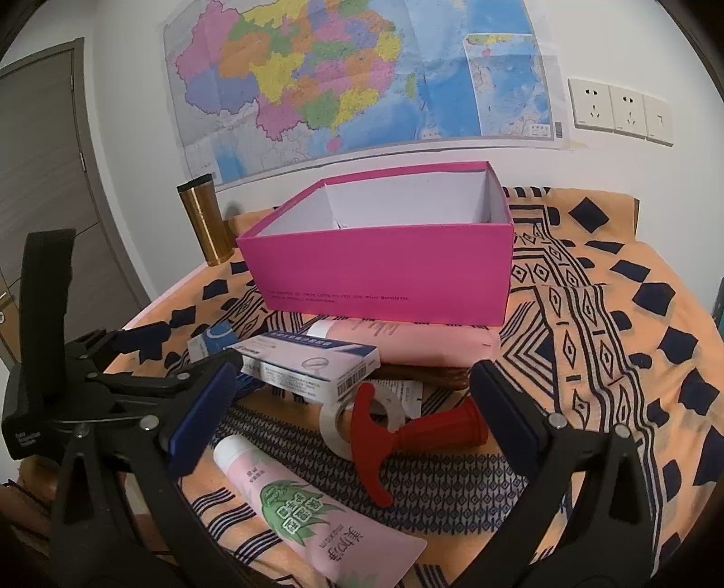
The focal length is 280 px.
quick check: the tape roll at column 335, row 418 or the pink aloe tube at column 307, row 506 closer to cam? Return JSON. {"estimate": "pink aloe tube"}
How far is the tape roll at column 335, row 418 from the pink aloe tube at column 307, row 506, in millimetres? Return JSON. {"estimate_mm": 69}
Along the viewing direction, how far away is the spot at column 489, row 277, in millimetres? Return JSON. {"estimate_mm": 217}
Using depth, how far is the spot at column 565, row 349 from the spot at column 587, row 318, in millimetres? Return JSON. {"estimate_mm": 57}
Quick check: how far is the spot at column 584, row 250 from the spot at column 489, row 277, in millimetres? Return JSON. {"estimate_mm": 244}
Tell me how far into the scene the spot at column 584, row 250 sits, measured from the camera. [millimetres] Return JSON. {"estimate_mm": 301}
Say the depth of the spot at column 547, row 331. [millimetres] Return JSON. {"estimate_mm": 213}
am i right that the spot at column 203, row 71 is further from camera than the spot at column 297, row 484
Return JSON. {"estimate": true}
